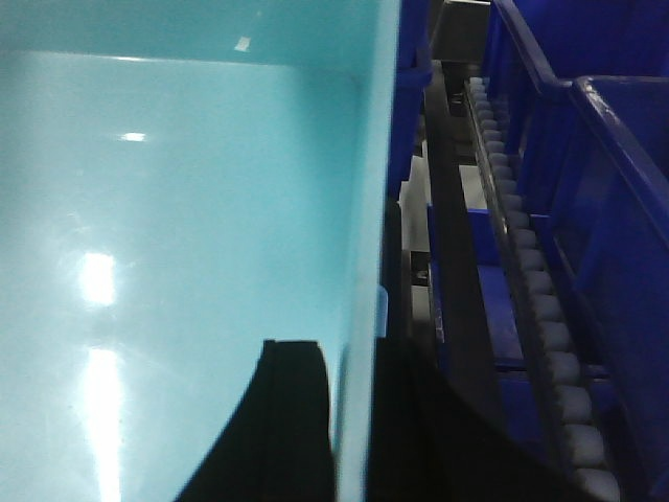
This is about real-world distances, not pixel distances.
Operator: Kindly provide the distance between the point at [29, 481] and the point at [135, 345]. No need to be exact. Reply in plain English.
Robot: The estimated distance from the point at [135, 345] to the point at [29, 481] is 5 cm.
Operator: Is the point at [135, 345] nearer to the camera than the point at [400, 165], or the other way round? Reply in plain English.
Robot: The point at [400, 165] and the point at [135, 345] differ in depth, and the closer of them is the point at [135, 345].
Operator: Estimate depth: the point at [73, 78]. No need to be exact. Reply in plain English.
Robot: The z-distance from the camera to the point at [73, 78] is 21 cm.
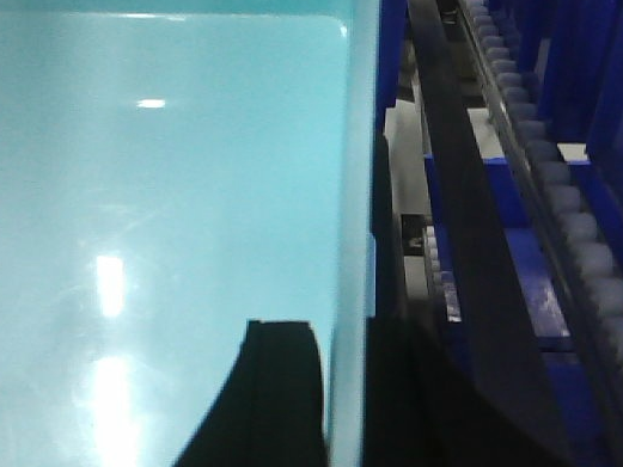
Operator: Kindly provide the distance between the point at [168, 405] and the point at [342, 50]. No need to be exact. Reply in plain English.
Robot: The estimated distance from the point at [342, 50] to the point at [168, 405] is 14 cm.
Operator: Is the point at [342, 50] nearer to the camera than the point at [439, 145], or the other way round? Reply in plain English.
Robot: The point at [439, 145] and the point at [342, 50] differ in depth, and the closer of them is the point at [342, 50].
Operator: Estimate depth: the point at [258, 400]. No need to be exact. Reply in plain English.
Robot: The z-distance from the camera to the point at [258, 400] is 9 cm.
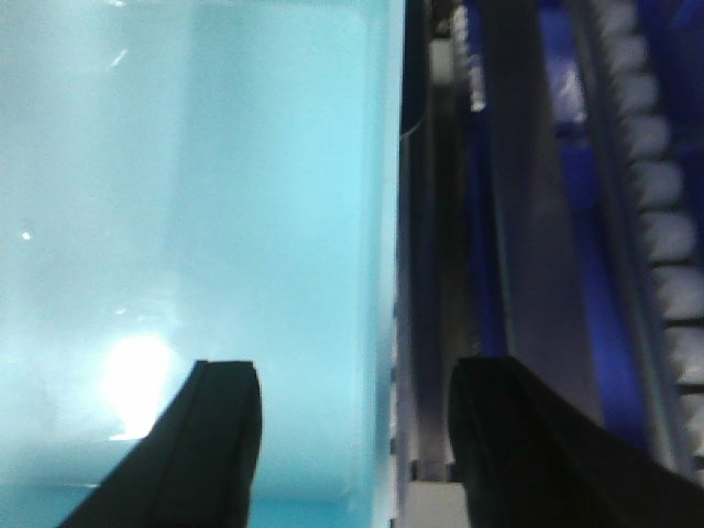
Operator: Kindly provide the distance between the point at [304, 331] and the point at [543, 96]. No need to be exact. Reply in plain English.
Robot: The estimated distance from the point at [543, 96] to the point at [304, 331] is 22 cm.
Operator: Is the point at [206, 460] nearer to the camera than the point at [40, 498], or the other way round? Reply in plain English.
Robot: The point at [40, 498] and the point at [206, 460] differ in depth, and the closer of them is the point at [206, 460].
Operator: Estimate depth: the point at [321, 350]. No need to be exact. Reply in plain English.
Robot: The z-distance from the camera to the point at [321, 350] is 24 cm.
